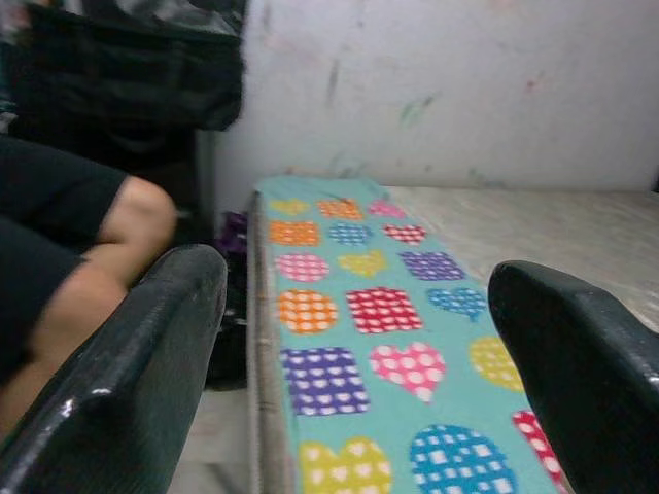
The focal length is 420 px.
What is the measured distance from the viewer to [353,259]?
3.216ft

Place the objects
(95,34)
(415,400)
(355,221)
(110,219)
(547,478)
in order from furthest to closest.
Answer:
(355,221) > (95,34) > (110,219) > (415,400) > (547,478)

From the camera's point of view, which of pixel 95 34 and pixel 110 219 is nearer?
pixel 110 219

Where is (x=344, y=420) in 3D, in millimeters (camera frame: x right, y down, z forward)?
(13, 238, 570)

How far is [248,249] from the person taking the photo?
1109 mm

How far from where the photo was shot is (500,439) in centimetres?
56.5

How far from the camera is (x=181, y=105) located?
0.961 metres

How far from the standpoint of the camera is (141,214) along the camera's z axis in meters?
0.778

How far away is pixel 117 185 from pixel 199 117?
29.3cm

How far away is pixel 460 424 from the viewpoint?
22.96 inches

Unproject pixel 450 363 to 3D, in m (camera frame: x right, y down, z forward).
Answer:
(0.192, 0.196, 0.694)

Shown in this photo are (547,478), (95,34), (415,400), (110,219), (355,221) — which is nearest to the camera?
(547,478)

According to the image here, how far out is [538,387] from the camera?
0.268 ft

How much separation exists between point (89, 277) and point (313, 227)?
24.46 inches

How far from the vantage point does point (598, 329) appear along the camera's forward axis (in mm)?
66

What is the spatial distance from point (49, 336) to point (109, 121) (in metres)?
0.602

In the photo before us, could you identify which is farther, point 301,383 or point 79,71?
point 79,71

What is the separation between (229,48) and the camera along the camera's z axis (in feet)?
3.283

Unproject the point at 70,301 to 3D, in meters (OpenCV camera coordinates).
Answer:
(-0.339, 0.071, 0.535)

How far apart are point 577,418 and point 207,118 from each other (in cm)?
104.8

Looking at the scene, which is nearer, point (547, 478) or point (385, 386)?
point (547, 478)

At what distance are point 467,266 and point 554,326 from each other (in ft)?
3.249
